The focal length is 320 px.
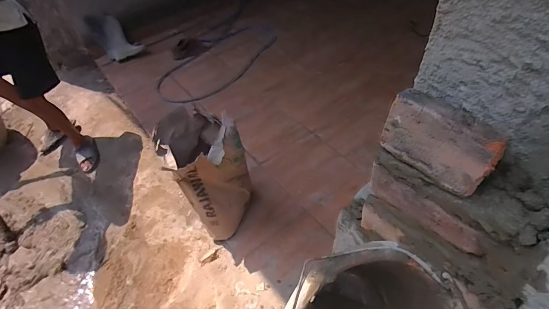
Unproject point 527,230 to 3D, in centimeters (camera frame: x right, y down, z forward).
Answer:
(30.1, 9.1, 38.2)

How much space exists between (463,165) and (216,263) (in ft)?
3.937

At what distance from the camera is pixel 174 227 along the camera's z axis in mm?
1572

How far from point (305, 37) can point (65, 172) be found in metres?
1.776

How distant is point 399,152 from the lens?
0.470 metres

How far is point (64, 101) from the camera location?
2182 millimetres

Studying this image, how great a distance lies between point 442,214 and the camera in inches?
18.58

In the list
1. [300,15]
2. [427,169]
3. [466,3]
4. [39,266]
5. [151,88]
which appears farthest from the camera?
[300,15]

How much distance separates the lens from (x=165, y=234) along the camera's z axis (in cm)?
156.5

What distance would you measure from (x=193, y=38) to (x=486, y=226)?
7.489 feet

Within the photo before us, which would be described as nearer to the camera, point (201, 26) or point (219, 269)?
point (219, 269)

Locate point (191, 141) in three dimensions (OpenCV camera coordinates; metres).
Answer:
(-0.330, -0.052, 1.271)

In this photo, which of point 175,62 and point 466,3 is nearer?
point 466,3

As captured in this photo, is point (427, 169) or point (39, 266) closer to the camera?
point (427, 169)

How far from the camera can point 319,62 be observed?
2.198 metres

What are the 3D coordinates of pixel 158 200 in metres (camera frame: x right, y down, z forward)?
(-0.597, 0.238, 1.658)

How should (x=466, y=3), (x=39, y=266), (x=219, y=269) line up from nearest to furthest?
1. (x=466, y=3)
2. (x=219, y=269)
3. (x=39, y=266)

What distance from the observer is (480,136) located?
0.377 meters

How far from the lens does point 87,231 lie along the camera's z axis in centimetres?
164.1

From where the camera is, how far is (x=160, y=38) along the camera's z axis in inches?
90.11

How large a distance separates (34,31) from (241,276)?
142.7 cm

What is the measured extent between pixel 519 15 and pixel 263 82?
1888 millimetres

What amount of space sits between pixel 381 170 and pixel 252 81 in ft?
5.772
